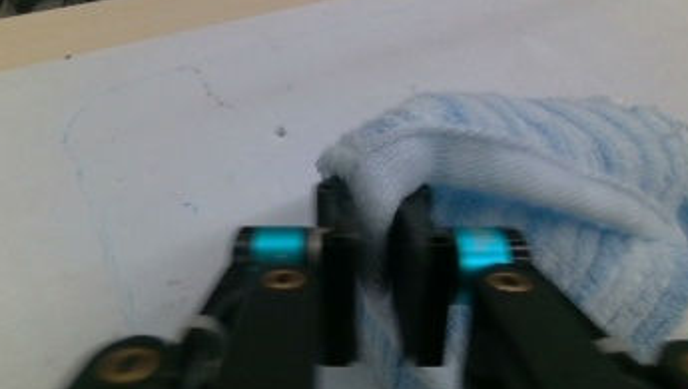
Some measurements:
Operator: Camera-to-point at (278, 126) range? I need it in inches. Leave out the unit.
Robot: 8.6
Operator: Which of the two, the point at (379, 56) or the point at (134, 82), is further from the camera?
Robot: point at (379, 56)
Operator: closer one? the point at (116, 50) / the point at (190, 158)
Robot: point at (190, 158)
Operator: At what distance from the camera does the point at (96, 28) appear? I need it in inches. Leave out the unit.
Robot: 9.5
